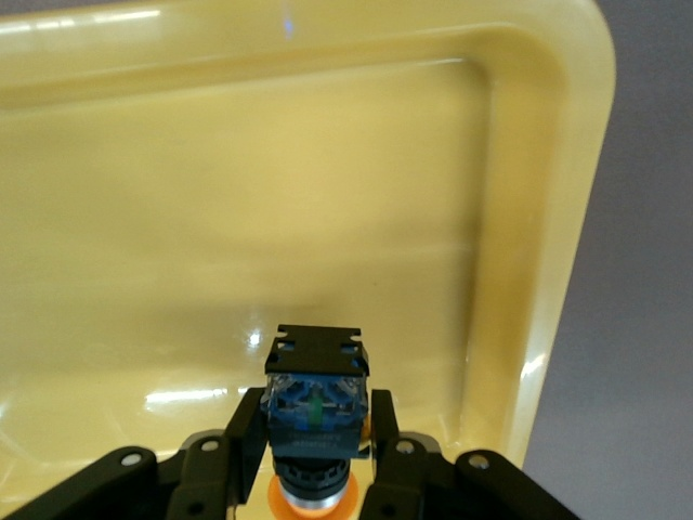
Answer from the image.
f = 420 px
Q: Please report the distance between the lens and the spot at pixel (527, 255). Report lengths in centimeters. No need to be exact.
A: Roughly 16 centimeters.
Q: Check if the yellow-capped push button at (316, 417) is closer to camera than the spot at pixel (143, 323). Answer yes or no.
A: Yes.
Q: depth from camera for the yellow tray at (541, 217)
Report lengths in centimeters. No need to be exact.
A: Roughly 15 centimeters.
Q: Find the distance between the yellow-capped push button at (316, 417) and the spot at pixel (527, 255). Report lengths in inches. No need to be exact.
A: Roughly 4 inches.
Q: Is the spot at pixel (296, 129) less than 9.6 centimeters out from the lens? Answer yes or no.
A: No.
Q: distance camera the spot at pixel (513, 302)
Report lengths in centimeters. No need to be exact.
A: Roughly 17 centimeters.
